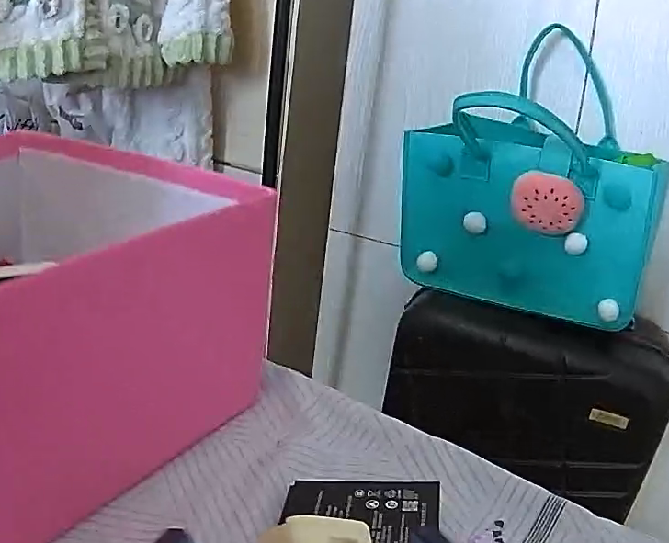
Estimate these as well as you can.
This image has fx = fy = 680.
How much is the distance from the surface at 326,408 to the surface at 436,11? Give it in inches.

29.8 inches

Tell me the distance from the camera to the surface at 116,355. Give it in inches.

9.3 inches

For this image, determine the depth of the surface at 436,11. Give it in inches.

36.5 inches

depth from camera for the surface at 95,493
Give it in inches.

9.7 inches

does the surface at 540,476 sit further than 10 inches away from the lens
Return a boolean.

True

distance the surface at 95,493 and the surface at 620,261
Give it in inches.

25.7 inches

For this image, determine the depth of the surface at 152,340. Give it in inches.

10.0 inches

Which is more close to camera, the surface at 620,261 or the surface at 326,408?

The surface at 326,408

